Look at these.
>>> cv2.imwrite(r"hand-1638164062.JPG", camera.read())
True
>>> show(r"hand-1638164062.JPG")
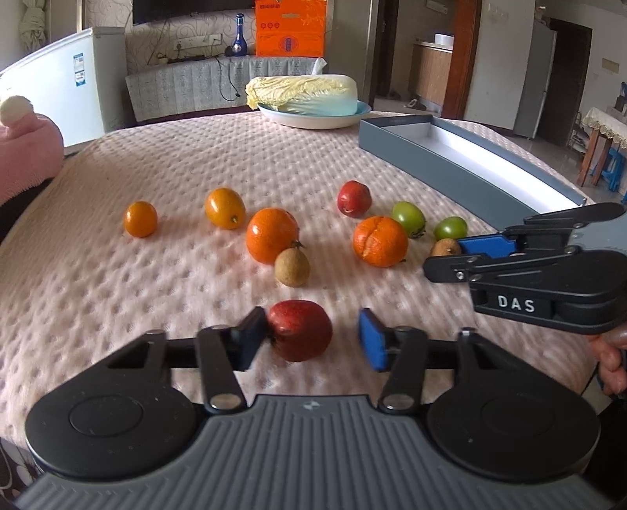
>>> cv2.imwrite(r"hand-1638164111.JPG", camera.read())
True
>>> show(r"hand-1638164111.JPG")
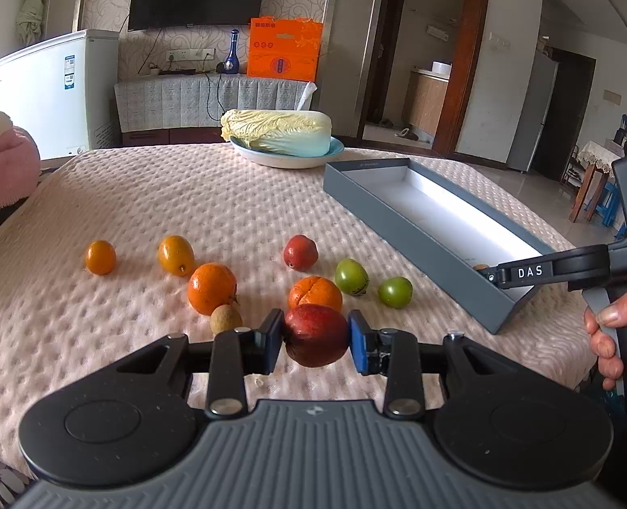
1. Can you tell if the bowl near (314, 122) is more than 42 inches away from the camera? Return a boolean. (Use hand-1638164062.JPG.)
false
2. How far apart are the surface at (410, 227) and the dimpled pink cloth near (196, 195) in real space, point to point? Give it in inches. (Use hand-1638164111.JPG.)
Measured point to point, the surface at (410, 227) and the dimpled pink cloth near (196, 195) are 10.6 inches apart.
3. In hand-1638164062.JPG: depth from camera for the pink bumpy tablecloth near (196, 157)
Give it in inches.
The estimated depth of the pink bumpy tablecloth near (196, 157) from the camera is 14.0 inches.
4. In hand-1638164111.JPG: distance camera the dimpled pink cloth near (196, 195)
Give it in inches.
The distance between the lens and the dimpled pink cloth near (196, 195) is 14.7 inches.
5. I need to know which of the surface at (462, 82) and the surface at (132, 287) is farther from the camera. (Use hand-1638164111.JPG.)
Depth comparison of the surface at (462, 82) and the surface at (132, 287): the farther is the surface at (462, 82).
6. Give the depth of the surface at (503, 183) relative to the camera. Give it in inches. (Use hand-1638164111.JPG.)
The scene depth at the surface at (503, 183) is 96.6 inches.
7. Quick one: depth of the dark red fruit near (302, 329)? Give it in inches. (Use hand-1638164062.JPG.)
The camera's distance to the dark red fruit near (302, 329) comes out to 5.4 inches.
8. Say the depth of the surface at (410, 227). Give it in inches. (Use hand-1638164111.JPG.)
The camera sees the surface at (410, 227) at a depth of 12.0 inches.
